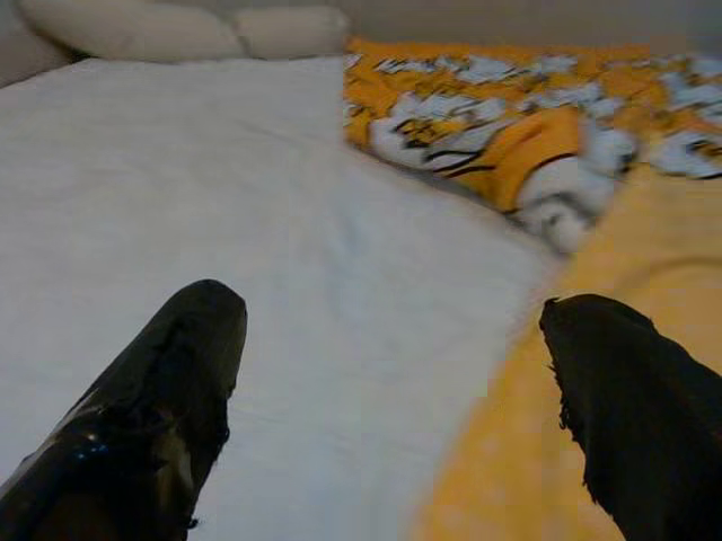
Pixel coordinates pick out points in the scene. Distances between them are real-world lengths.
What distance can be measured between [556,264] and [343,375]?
0.224m

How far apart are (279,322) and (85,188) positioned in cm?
38.1

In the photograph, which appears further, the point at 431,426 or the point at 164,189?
the point at 164,189

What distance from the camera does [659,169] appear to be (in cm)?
42.4

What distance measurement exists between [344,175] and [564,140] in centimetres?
26.2

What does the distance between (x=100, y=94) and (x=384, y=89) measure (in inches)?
22.54

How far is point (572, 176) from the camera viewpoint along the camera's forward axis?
424 mm

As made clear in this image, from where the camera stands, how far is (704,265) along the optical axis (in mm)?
337

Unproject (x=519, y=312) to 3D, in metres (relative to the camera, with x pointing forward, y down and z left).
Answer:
(0.366, 0.035, -0.127)

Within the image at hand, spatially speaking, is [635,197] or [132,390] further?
[635,197]

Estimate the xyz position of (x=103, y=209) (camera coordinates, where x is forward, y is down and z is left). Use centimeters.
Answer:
(53.5, -7.0, 30.1)

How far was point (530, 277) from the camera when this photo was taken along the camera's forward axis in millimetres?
401

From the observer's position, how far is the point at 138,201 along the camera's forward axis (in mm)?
549

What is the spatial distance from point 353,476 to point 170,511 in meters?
0.223

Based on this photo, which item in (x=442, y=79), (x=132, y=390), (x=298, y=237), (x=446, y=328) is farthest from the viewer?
(x=442, y=79)

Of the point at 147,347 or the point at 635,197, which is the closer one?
the point at 147,347

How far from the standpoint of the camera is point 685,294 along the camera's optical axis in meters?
0.313

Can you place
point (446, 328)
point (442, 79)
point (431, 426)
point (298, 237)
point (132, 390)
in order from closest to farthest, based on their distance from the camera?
point (132, 390) < point (431, 426) < point (446, 328) < point (298, 237) < point (442, 79)

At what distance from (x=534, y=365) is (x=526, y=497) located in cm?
8.2

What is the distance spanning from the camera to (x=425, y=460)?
0.271 meters

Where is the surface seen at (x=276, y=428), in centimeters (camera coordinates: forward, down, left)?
(29.6, 10.3, 5.4)

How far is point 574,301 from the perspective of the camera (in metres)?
0.097

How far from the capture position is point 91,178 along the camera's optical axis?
1.985 feet
